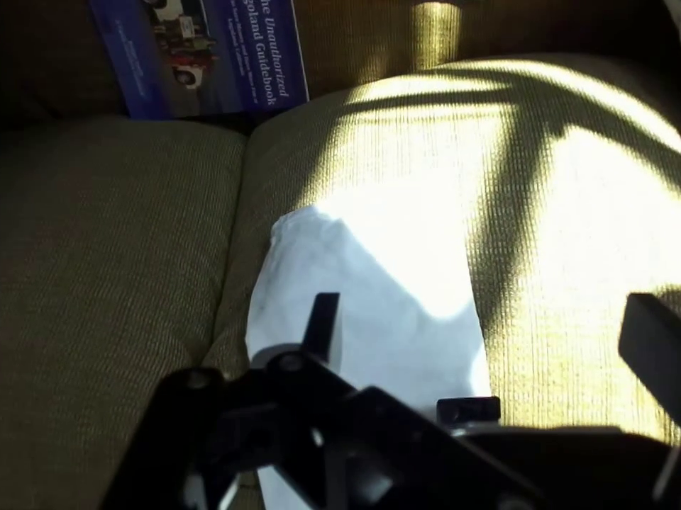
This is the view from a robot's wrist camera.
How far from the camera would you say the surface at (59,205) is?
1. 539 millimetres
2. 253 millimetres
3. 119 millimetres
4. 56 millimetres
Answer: 1. 539 millimetres
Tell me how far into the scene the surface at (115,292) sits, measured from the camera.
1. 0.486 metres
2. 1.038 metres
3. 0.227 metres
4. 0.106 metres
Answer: 1. 0.486 metres
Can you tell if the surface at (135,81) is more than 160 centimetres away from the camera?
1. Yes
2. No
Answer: 2. No
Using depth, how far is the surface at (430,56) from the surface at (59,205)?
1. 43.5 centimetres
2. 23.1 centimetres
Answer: 1. 43.5 centimetres
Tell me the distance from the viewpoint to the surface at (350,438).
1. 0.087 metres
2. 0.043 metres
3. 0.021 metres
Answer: 1. 0.087 metres
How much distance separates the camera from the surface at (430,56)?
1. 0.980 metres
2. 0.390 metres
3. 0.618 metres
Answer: 3. 0.618 metres
